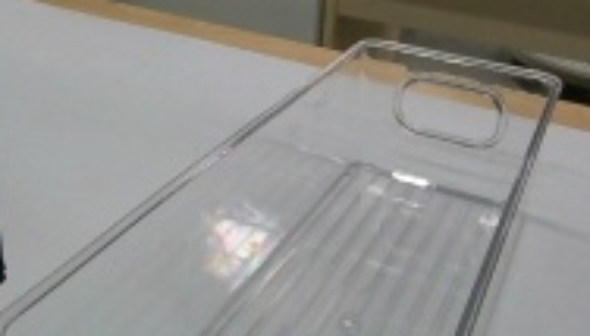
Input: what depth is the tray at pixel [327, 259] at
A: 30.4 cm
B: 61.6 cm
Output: A
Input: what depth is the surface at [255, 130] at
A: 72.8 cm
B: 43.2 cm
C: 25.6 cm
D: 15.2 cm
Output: C
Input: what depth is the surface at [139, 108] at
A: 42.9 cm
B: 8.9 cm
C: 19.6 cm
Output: A
